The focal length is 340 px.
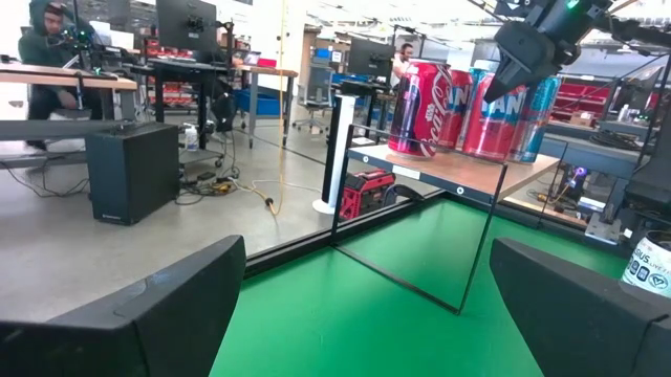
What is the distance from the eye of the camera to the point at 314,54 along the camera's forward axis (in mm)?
4386

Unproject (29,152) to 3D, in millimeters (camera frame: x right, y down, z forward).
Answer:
(-2207, -285, 2401)

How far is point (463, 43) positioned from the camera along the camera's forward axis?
13.088 ft

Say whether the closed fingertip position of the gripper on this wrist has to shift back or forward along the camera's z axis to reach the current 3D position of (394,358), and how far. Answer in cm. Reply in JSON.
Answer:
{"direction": "forward", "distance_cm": 19.5}

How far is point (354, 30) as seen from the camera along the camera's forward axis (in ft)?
13.478

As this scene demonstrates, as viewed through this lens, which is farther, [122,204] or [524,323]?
[122,204]

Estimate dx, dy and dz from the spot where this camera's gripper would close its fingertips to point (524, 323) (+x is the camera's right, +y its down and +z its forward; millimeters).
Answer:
(40, 16, -19)

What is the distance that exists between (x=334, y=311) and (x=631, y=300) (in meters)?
0.311

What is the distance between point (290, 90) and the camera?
13.979ft

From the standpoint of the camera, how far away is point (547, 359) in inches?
3.27

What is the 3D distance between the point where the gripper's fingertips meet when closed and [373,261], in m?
0.356

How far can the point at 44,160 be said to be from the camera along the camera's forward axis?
2.305m

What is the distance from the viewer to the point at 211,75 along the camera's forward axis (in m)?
2.758

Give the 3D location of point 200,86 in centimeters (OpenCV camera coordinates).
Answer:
(-113.5, -87.4, 278.7)

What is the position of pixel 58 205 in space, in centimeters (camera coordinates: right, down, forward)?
(-172.0, 8.3, 205.9)

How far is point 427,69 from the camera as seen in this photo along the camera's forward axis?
408 millimetres

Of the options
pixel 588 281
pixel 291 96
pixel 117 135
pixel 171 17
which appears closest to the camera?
pixel 588 281

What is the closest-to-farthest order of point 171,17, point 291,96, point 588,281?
point 588,281 < point 171,17 < point 291,96

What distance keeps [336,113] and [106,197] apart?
1.519 metres

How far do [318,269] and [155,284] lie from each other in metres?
0.359

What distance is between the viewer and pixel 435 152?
0.462 meters

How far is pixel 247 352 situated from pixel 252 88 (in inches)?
140.18

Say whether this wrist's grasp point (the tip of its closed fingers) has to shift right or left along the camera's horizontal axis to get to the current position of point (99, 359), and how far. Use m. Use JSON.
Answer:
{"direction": "left", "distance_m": 0.046}

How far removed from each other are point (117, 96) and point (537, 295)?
2.820 m

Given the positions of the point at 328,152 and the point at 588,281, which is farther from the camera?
the point at 328,152

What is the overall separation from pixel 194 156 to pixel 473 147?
299.4 centimetres

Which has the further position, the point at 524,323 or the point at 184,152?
the point at 184,152
